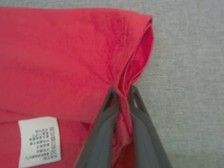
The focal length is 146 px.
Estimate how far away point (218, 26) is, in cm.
12.6
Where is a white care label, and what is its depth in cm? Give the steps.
Position in the image: (39, 141)
Edge pixels: (37, 117), (40, 164)
Size in pixels = sqrt((40 - 37)^2 + (164 - 117)^2) = 47 px
Real size ≈ 3.3 cm
Distance from the camera = focal length * real size / size in pixels = 146 * 3.3 / 47 = 10.3 cm
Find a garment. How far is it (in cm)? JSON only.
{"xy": [24, 65], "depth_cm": 11.0}
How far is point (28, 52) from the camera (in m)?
0.113
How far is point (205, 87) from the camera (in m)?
0.113
